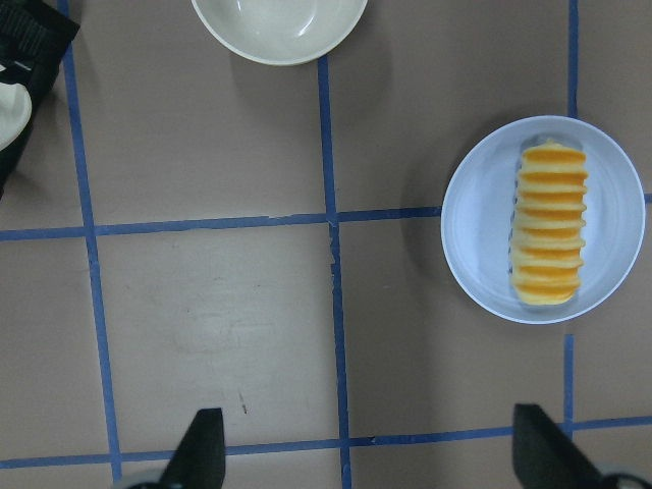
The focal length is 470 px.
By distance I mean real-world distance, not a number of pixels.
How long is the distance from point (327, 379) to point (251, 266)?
0.142 meters

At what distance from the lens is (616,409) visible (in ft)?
1.659

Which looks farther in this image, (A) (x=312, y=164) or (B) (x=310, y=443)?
(B) (x=310, y=443)

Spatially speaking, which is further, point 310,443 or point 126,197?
point 310,443

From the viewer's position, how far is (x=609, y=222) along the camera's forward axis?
1.562 ft

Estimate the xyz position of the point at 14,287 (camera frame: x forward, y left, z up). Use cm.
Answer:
(46.9, 31.5, -4.4)

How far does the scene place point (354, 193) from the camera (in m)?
0.468

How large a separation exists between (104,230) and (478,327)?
39.1 centimetres

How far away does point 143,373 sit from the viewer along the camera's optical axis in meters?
0.484

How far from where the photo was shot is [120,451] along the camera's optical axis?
1.619ft

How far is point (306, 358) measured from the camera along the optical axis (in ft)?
1.598

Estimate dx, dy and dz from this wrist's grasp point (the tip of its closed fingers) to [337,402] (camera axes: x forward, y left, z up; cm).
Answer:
(33.3, 0.4, -10.8)

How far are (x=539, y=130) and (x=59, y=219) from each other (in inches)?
18.68

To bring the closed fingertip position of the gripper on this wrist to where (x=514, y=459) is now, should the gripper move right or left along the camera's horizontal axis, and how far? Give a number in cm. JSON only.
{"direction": "right", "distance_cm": 4.5}

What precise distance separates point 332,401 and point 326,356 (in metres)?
0.050

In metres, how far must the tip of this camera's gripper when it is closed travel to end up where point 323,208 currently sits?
0.323

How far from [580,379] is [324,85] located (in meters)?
0.406

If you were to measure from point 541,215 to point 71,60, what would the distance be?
46.9 centimetres

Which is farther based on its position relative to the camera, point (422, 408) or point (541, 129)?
point (422, 408)

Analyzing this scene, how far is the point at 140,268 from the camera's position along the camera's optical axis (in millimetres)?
471

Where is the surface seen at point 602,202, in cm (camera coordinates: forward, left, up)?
(47.5, -27.5, 4.2)

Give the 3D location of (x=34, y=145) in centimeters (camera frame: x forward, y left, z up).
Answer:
(45.3, 28.6, 9.5)

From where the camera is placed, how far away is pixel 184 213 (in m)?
0.466

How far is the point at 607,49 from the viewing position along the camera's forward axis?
460 mm

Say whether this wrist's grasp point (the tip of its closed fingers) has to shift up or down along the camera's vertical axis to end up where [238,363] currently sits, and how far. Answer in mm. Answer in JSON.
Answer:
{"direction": "down", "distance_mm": 65}
